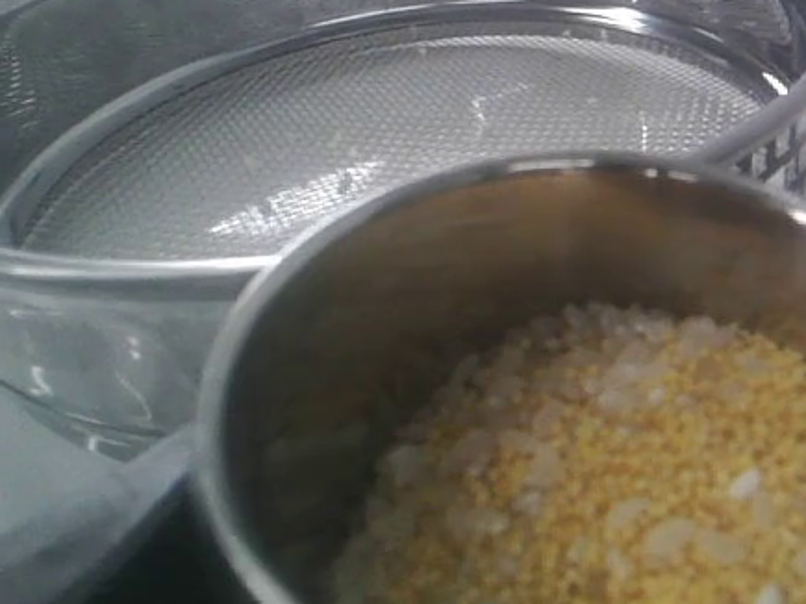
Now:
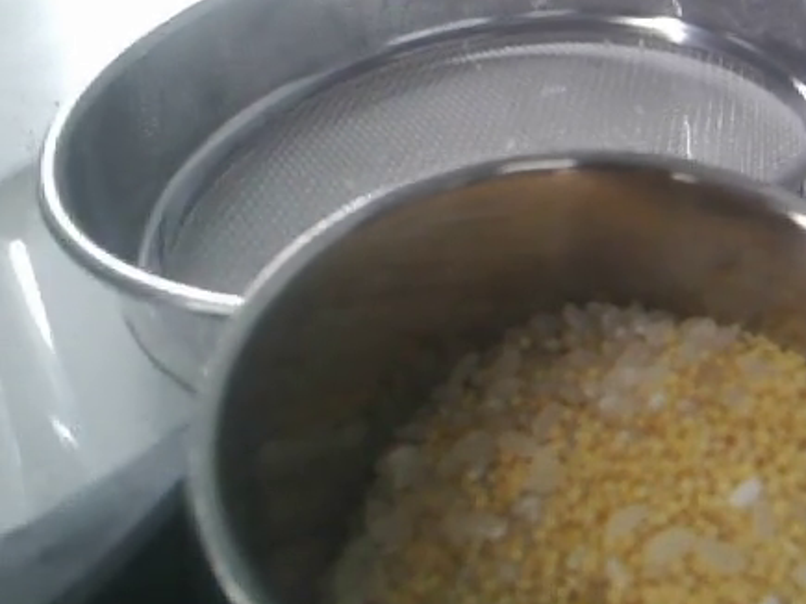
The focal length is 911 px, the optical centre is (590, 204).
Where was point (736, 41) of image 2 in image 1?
[705, 34]
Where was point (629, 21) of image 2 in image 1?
[594, 13]
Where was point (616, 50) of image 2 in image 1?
[577, 43]
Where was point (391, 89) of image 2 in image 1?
[327, 73]
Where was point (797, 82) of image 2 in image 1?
[768, 76]
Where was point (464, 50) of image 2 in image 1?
[411, 35]
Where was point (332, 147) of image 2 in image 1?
[248, 128]
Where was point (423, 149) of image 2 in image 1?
[349, 134]
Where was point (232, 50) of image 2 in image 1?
[143, 14]
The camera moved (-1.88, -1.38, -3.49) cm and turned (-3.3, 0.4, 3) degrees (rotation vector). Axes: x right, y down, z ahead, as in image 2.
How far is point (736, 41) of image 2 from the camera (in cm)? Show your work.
Match in image 1: (705, 34)
Lens distortion: small
Corrected for the turn = (705, 34) rotated by (3.3, -0.4, -3) degrees = (689, -26)
Disparity in y = -26 − 41 = -67 px
Pixels from centre = -26 − 204 = -230 px
Depth = (focal length × move down − pixels from centre × move ahead) ÷ disparity = (911 × (-1.38) − (-230) × (-3.49)) ÷ (-67) = (-1257.18 − 802.7) ÷ (-67) = -2059.88 ÷ (-67) = 30.7 cm
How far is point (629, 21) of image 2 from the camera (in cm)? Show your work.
Match in image 1: (594, 13)
Lens distortion: small
Corrected for the turn = (594, 13) rotated by (3.3, -0.4, -3) degrees = (576, -42)
Disparity in y = -42 − 21 = -63 px
Pixels from centre = -42 − 204 = -246 px
Depth = (focal length × move down − pixels from centre × move ahead) ÷ disparity = (911 × (-1.38) − (-246) × (-3.49)) ÷ (-63) = (-1257.18 − 858.54) ÷ (-63) = -2115.72 ÷ (-63) = 33.6 cm
